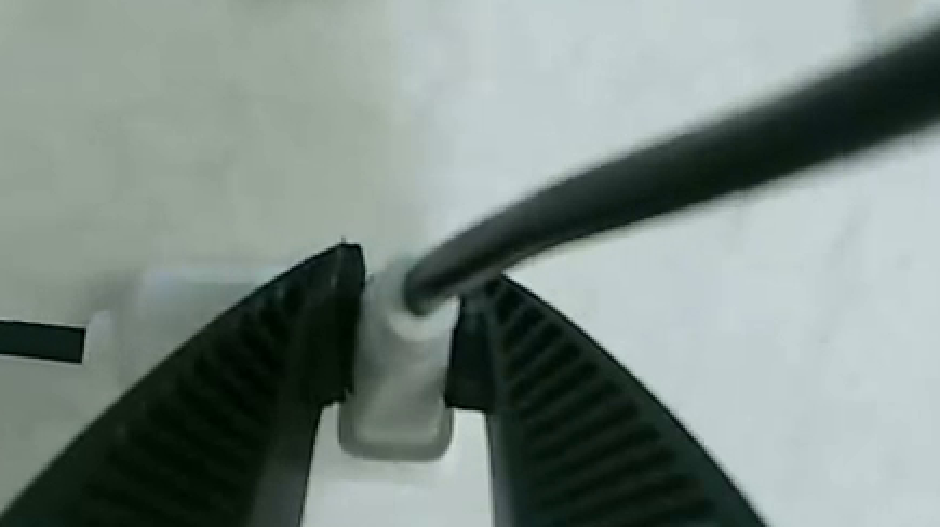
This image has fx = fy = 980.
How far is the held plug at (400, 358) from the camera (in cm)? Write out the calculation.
Actual size ≈ 1.2 cm
Opposite edges: (354, 356), (447, 362)
Size in pixels = √((447 − 354)² + (362 − 356)²) = 93 px
Distance from the camera = focal length × actual size / size in pixels = 980 × 1.2 / 93 = 12.6 cm
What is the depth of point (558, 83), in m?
0.152
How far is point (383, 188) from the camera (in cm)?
15.2
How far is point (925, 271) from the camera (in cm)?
15.1
